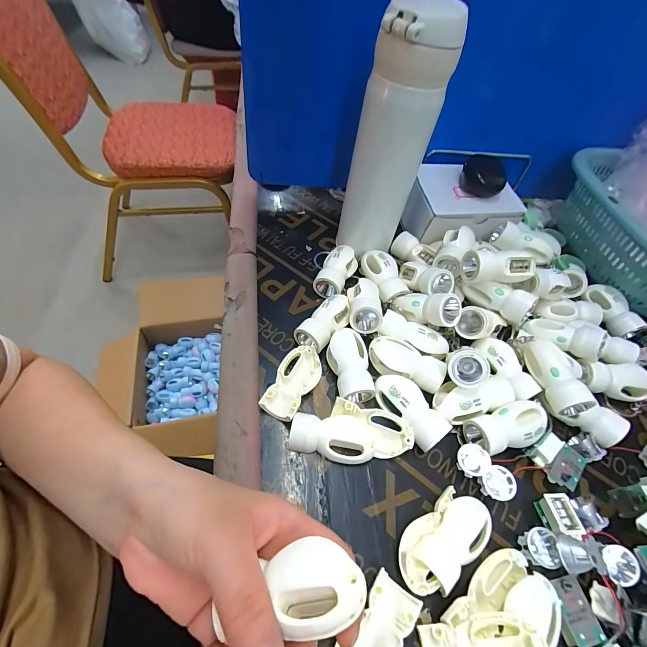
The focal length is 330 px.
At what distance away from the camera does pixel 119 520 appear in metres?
0.174

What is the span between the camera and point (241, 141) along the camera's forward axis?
1.769 feet

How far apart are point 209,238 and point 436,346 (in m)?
1.264

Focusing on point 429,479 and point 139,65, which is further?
point 139,65

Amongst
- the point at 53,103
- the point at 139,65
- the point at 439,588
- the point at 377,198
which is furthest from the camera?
the point at 139,65

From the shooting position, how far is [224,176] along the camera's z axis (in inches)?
38.80

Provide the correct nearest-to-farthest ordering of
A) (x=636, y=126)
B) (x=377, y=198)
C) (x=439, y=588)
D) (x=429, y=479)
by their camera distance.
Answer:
(x=439, y=588) < (x=429, y=479) < (x=377, y=198) < (x=636, y=126)

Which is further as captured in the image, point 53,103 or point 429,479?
point 53,103

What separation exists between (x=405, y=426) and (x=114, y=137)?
117.2cm

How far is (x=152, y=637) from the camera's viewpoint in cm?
26.6

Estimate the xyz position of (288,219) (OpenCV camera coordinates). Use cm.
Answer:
(-4.4, -13.1, 41.2)

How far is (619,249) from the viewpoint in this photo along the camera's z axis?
361 millimetres

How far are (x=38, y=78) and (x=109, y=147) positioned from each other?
0.187m

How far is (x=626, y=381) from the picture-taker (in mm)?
296

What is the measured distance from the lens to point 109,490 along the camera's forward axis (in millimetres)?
180

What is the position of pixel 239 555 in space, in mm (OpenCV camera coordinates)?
(-36, 101, 142)

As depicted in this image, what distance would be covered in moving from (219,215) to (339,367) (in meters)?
1.155

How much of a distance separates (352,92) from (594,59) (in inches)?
10.65

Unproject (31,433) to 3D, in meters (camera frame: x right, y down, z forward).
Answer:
(-0.211, 0.080, 0.237)

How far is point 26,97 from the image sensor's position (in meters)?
0.719

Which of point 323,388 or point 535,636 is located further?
point 323,388

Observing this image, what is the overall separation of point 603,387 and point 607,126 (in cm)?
34.1

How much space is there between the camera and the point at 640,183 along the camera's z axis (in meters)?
0.380
